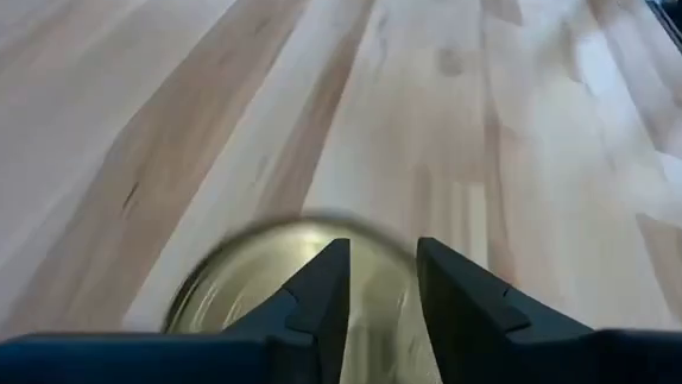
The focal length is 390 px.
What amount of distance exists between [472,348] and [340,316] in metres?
0.03

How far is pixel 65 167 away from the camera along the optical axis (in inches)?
6.14

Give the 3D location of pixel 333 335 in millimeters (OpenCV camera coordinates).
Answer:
(-1, 27, 71)

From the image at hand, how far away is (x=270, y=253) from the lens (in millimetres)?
153

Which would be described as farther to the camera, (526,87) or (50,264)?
(526,87)

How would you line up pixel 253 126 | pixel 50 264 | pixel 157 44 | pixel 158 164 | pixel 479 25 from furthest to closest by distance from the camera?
1. pixel 479 25
2. pixel 157 44
3. pixel 253 126
4. pixel 158 164
5. pixel 50 264

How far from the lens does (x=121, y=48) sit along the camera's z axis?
204 mm

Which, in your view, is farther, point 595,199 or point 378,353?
point 595,199

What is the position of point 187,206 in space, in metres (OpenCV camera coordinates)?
(-0.062, 0.006, 0.158)

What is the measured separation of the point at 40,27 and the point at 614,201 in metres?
0.33

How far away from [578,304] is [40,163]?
0.24 meters

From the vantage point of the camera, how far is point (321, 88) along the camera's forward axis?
0.22m

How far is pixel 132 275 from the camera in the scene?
0.14m

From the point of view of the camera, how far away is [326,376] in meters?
0.07

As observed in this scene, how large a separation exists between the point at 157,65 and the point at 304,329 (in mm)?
191

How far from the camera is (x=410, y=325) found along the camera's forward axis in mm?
149

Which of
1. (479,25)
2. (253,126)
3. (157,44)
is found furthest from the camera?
(479,25)

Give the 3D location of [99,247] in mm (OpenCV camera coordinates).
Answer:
(-87, 20, 140)

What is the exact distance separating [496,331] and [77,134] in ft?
0.59

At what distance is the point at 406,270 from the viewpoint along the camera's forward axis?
16.2 centimetres

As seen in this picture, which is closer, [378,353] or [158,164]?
[378,353]

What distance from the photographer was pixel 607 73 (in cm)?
32.0

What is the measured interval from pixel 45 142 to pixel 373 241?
14.3 cm
